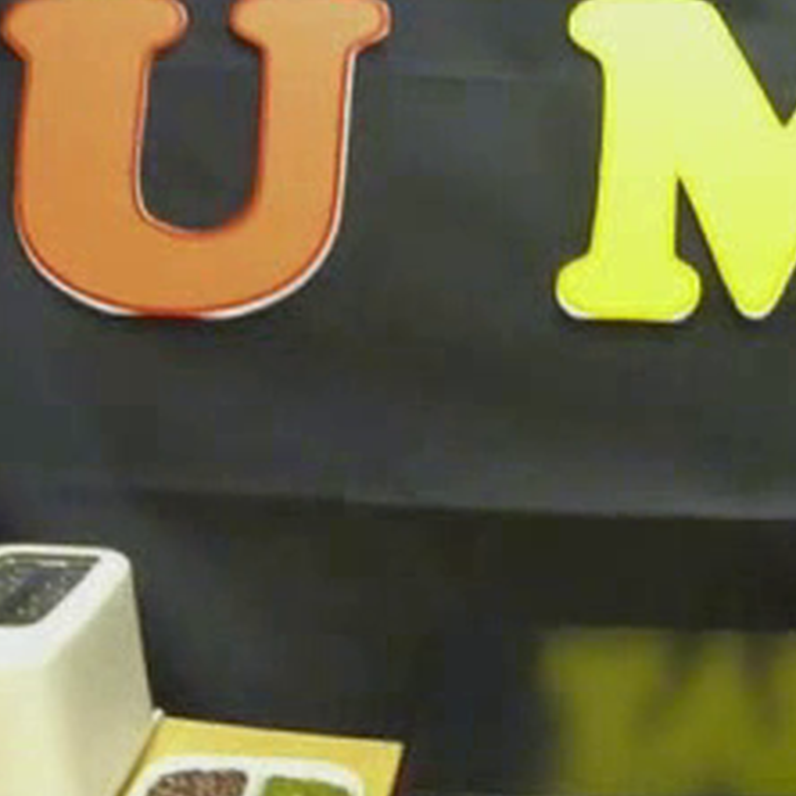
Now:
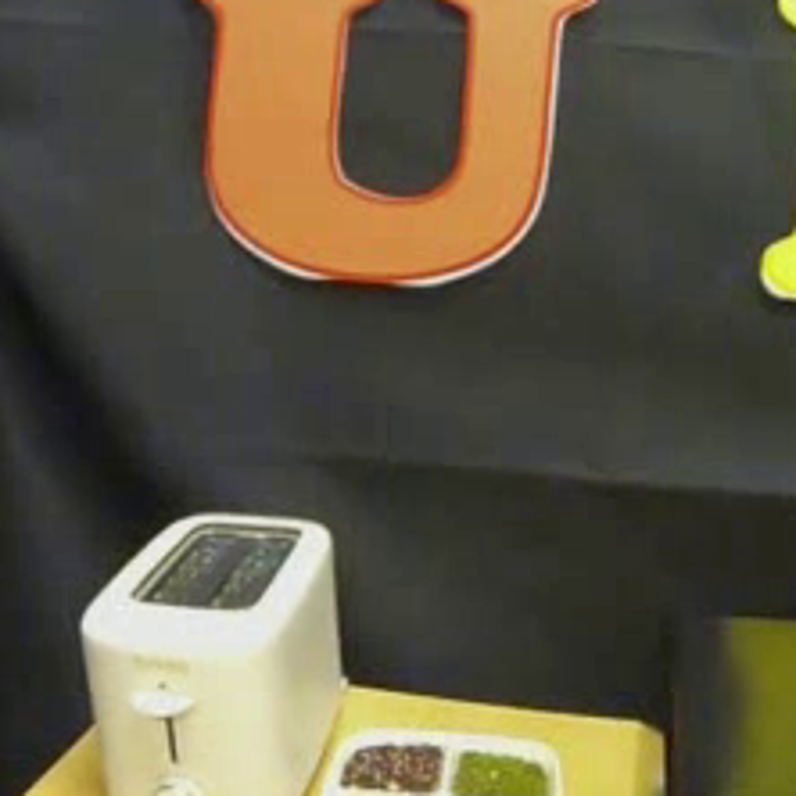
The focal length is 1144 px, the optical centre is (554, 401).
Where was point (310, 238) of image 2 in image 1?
[114, 272]
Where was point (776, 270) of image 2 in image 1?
[571, 290]
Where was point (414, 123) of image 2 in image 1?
[213, 158]
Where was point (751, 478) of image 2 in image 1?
[553, 498]
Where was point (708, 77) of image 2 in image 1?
[499, 103]
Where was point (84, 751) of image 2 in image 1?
out of view
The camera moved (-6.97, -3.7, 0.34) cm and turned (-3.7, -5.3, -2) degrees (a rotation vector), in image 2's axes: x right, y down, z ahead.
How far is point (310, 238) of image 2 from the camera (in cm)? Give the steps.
Same point in image 1: (114, 272)
Lens distortion: too large to triangulate
Estimated depth ≈ 81.8 cm
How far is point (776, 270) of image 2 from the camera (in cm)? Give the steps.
Same point in image 1: (571, 290)
Lens distortion: too large to triangulate
Estimated depth ≈ 82.8 cm
